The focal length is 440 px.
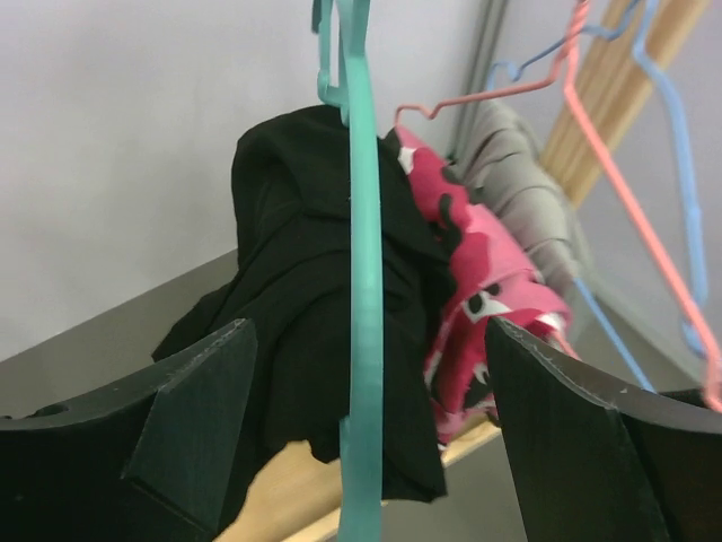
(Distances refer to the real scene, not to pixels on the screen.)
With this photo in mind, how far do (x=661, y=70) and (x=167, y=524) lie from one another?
323mm

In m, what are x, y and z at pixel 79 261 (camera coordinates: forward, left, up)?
(0.575, 0.379, 0.014)

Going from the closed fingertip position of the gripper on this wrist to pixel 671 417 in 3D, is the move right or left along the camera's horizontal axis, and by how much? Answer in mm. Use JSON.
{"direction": "right", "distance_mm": 47}

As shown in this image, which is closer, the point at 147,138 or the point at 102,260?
the point at 147,138

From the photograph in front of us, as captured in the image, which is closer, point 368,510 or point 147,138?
point 368,510

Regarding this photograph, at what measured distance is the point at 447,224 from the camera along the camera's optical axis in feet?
1.05

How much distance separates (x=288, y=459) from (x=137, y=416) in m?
0.52

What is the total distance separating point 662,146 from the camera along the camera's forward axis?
573 millimetres

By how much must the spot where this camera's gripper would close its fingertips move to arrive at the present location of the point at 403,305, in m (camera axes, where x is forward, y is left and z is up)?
(0.084, -0.018, 0.001)

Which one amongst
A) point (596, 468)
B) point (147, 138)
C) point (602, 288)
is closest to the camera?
point (596, 468)

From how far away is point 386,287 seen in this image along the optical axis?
222mm

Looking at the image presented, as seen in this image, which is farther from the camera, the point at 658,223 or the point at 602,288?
the point at 602,288

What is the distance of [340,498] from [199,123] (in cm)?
48.5

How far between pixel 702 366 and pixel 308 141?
2.248 ft

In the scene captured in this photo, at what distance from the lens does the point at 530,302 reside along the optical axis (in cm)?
26.2

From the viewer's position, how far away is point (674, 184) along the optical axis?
1.916 ft

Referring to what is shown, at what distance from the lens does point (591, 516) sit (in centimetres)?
7.4

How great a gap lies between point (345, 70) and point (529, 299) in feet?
0.55

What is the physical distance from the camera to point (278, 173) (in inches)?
10.11

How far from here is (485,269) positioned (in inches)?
11.18

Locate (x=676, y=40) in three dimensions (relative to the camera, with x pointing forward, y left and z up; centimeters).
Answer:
(24.4, -17.3, 13.0)

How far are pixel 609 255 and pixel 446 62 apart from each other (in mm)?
416

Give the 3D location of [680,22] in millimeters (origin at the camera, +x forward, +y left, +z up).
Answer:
(236, -170, 135)

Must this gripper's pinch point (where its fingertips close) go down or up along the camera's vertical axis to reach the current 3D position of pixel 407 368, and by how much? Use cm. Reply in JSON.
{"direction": "down", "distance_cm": 2.8}

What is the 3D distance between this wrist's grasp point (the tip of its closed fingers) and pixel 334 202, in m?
0.10

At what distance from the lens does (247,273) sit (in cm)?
24.5

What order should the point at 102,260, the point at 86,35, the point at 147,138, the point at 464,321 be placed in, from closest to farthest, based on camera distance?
the point at 464,321, the point at 86,35, the point at 147,138, the point at 102,260
